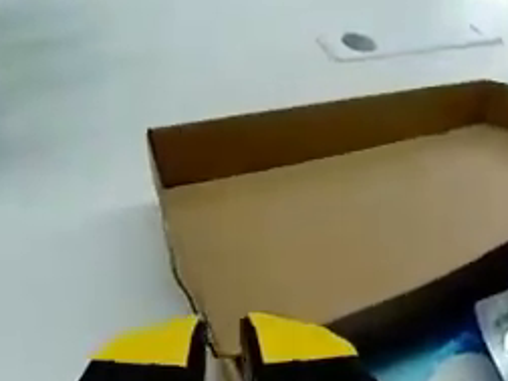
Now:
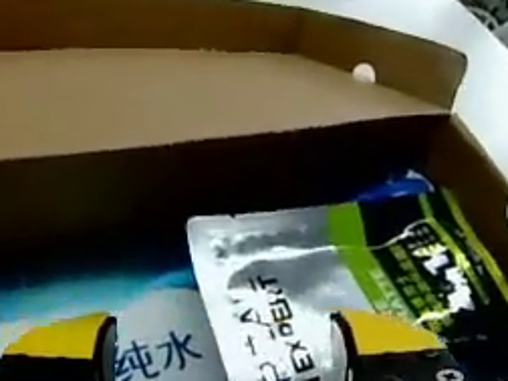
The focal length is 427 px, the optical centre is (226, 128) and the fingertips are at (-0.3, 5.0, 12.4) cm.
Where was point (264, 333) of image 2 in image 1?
out of view
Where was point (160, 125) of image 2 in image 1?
[442, 242]
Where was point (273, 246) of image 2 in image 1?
out of view
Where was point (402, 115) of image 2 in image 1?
out of view
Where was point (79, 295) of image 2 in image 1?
[394, 376]
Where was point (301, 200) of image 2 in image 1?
out of view
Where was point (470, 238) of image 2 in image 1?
out of view
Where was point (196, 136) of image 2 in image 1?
[479, 252]
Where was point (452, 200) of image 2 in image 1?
out of view
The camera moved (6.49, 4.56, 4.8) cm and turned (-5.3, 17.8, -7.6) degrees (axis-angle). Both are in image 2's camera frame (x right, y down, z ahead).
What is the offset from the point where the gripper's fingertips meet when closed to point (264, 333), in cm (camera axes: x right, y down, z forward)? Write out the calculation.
Match in image 1: out of view, so can't triangulate
Depth by eye ≈ 13.2 cm
Right of the camera ≈ 1.3 cm
Down from the camera ≈ 6.9 cm
From the fingertips = (right, down, depth) − fingertips = (1.3, 6.9, 13.2) − (-0.3, 5.0, 12.4) = (1.6, 1.9, 0.8) cm
Between the fingers? no
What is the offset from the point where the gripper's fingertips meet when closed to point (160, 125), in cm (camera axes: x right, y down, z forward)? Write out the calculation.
Match in image 1: (442, 242)
Lens distortion: too large to triangulate
Depth by eye ≈ 15.0 cm
Right of the camera = (x − centre x) × depth ÷ focal length = (160 − 226) × 15.0 ÷ 427 = -2.3 cm
Down from the camera = (y − centre y) × depth ÷ focal length = (125 − 128) × 15.0 ÷ 427 = -0.1 cm
From the fingertips = (right, down, depth) − fingertips = (-2.3, -0.1, 15.0) − (-0.3, 5.0, 12.4) = (-2.0, -5.1, 2.6) cm
Between the fingers? no
